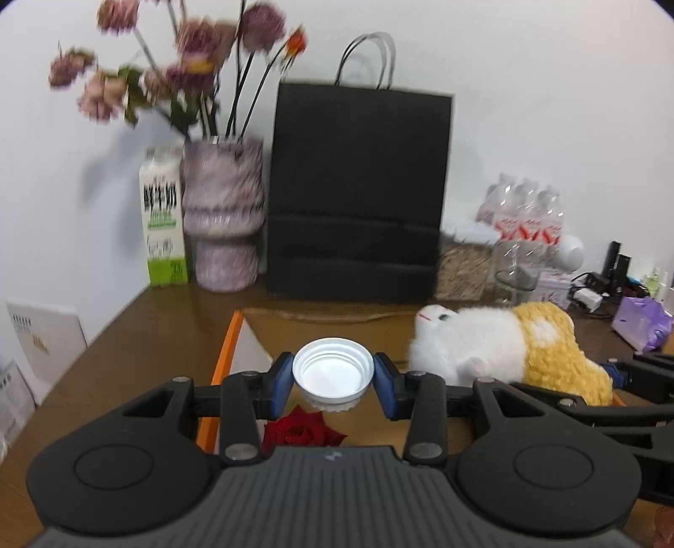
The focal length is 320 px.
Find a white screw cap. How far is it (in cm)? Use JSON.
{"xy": [333, 375], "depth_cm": 13.5}
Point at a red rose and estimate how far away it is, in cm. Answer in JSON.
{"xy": [301, 430], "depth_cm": 19.8}
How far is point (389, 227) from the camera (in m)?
0.447
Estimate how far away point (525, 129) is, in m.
0.480
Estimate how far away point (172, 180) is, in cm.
43.1
